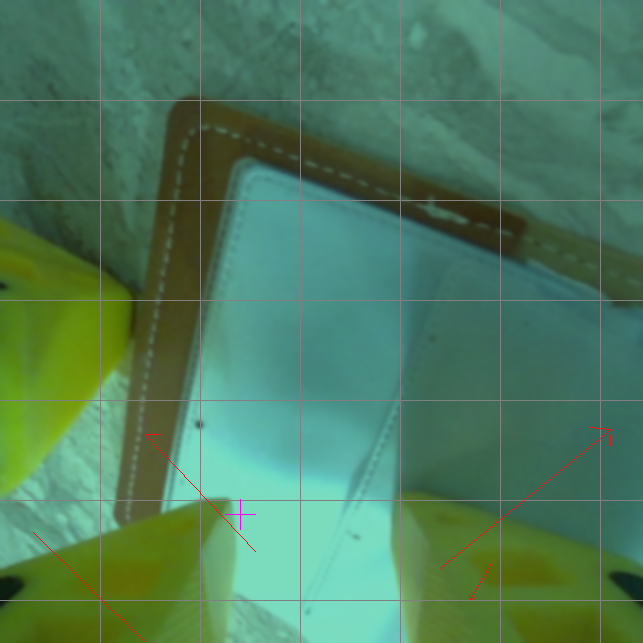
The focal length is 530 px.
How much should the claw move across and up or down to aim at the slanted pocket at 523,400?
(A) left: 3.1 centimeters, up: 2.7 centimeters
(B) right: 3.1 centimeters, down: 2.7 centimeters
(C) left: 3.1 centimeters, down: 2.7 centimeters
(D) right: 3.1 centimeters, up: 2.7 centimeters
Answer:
D
